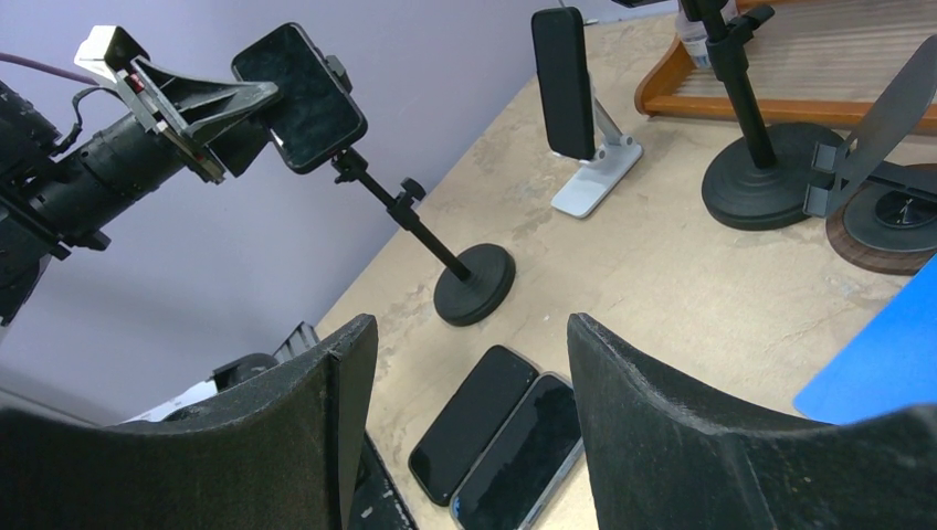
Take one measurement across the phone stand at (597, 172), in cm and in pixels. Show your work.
Physical size ≈ 11.1 cm
Opposite edges: (580, 217), (617, 126)
Size in the image = sqrt((617 - 580)^2 + (217 - 126)^2) = 98 px
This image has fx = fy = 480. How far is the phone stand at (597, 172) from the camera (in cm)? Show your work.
Distance = focal length * physical size / size in the image = 480 * 11.1 / 98 = 54.4 cm
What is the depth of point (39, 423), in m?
0.038
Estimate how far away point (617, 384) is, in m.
0.097
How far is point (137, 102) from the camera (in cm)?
37.7
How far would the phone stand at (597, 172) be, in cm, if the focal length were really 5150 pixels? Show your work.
Distance = focal length * physical size / size in the image = 5150 * 11.1 / 98 = 583.3 cm
